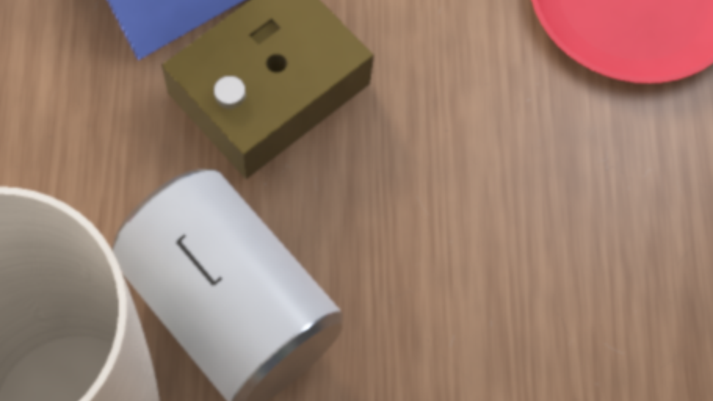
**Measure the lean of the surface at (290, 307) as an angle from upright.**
70°.

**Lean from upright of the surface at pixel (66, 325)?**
4°.

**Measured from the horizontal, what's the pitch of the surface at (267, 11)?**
1°.

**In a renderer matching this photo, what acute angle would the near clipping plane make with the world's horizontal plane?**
23°.

